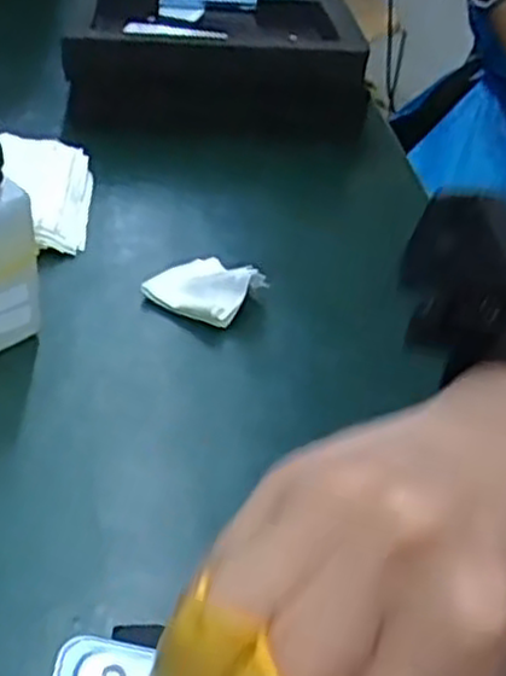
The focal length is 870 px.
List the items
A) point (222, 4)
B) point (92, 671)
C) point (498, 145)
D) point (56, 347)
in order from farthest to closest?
1. point (498, 145)
2. point (222, 4)
3. point (56, 347)
4. point (92, 671)

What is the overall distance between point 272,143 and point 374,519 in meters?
0.47

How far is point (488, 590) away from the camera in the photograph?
18.3 cm

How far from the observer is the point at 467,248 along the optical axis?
0.836ft

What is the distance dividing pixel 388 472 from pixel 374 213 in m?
0.38

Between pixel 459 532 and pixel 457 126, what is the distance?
0.79m

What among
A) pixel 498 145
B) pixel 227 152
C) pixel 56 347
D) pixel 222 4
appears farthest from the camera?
pixel 498 145

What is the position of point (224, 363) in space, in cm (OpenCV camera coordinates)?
(-1.5, 1.3, 43.8)

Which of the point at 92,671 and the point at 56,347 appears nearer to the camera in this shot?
the point at 92,671

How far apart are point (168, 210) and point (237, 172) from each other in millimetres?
65

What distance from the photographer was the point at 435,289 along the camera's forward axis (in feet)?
0.86

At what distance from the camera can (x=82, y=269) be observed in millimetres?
491

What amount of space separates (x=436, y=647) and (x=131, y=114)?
0.50 metres

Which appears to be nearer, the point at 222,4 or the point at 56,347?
the point at 56,347

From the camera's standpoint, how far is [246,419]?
405 millimetres

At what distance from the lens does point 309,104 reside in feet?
2.07

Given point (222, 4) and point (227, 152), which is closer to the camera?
point (227, 152)

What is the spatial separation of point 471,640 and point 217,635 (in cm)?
5.4

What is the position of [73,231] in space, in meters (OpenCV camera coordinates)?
(-0.105, -0.062, 0.504)

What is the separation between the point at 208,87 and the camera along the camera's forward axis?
622 mm

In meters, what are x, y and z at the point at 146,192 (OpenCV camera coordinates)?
(-0.070, -0.095, 0.570)

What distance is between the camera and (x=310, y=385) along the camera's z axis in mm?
425

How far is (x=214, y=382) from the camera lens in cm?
42.7
